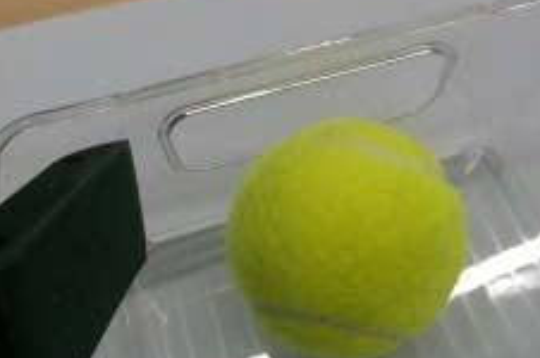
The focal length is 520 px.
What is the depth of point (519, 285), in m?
0.182
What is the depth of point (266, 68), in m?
0.131
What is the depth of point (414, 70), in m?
0.225
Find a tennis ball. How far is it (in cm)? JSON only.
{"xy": [350, 220], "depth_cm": 11.9}
